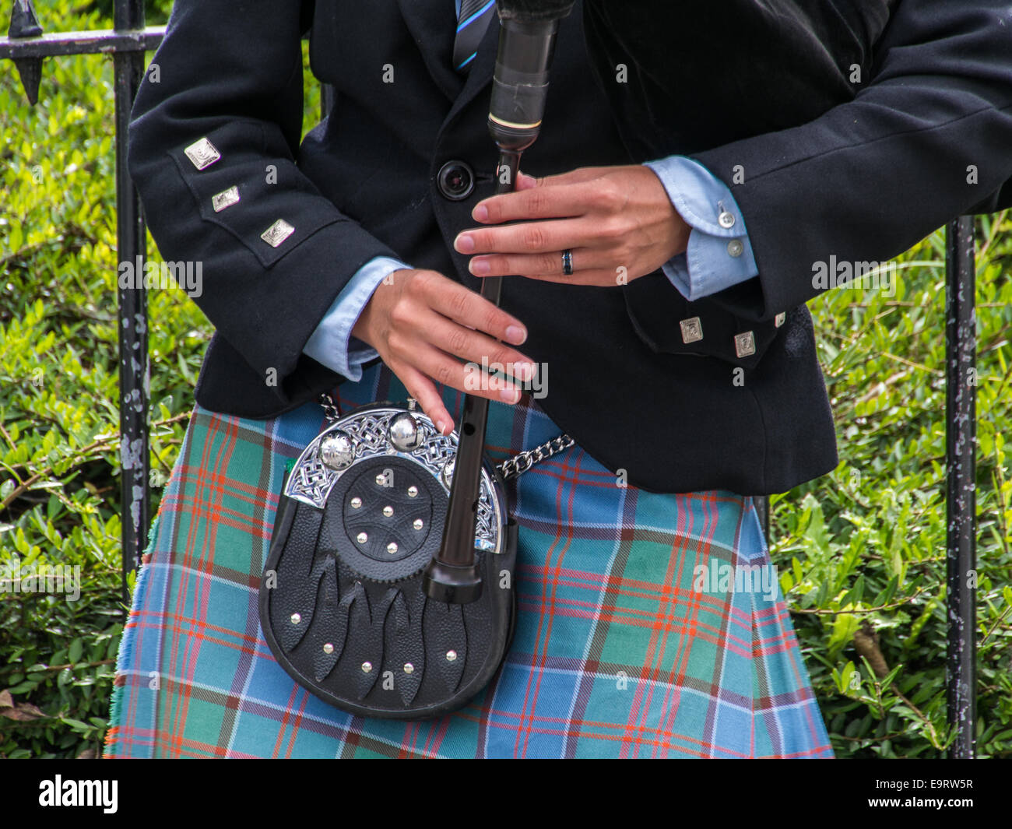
Operator: how wide is the iron fence post at pixel column 961, row 482, more than 0.06 meters? (yes/no)
Robot: No
Operator: which is deeper the iron fence post at pixel column 961, row 482 or the tartan kilt
Robot: The iron fence post
Operator: Longest side of the light blue shirt cuff at pixel column 708, row 230 — how long, in meters?
Robot: Approximately 0.10 meters
